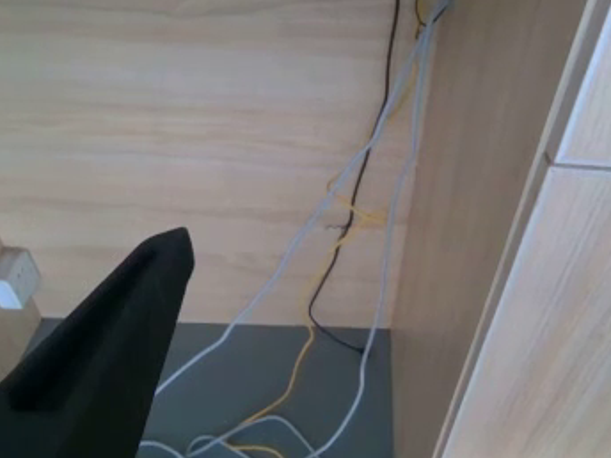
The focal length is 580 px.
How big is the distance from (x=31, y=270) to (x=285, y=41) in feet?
2.225

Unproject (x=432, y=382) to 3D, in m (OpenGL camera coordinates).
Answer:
(0.161, -0.196, -0.721)

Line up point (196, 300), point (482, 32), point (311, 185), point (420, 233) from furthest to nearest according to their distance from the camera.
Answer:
point (196, 300), point (311, 185), point (420, 233), point (482, 32)

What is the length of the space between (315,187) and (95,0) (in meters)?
0.417

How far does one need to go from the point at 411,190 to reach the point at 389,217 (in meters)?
0.070

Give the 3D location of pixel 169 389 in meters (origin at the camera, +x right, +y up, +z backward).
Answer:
(-0.266, -0.326, -1.202)

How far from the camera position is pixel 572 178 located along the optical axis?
390 millimetres

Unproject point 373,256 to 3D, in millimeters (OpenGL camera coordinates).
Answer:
(133, -57, -1124)

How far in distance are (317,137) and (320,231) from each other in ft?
0.663

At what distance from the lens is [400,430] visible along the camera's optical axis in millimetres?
992

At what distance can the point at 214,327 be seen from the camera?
4.228ft

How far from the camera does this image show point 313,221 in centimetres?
108.1

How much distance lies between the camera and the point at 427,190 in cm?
84.4

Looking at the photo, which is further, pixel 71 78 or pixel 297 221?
pixel 297 221

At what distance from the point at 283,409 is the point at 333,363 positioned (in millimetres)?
138

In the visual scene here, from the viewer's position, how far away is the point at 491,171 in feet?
1.697

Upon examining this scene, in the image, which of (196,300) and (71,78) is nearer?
(71,78)

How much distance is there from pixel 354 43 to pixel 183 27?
0.784 ft

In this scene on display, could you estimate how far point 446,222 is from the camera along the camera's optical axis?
2.281 ft

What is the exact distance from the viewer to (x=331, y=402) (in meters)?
1.154

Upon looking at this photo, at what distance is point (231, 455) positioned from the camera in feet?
3.610

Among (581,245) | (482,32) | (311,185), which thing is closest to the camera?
(581,245)
